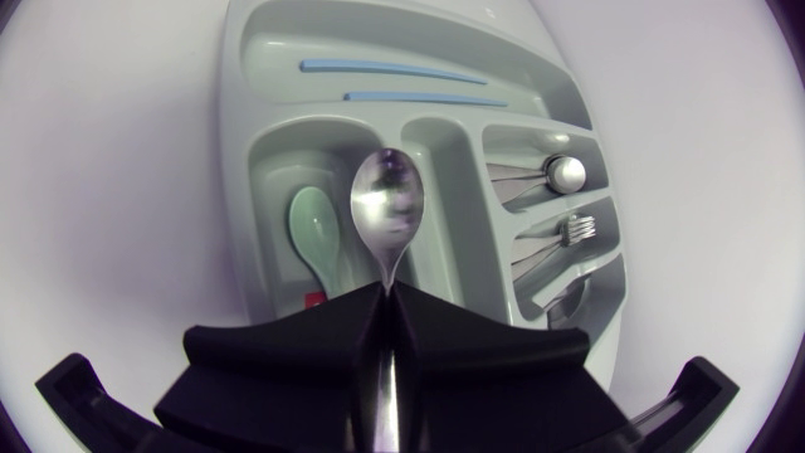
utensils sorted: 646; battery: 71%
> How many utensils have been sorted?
646 utensils have been sorted.
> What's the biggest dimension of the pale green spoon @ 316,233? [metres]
0.040 m or so.
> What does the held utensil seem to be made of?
It seems to be made of shiny metal.
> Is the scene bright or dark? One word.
Bright
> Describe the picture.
A black gripper holds a shiny spoon above a pale cutlery tray containing light blue sticks, a pale green spoon and metal utensils on a white surface.
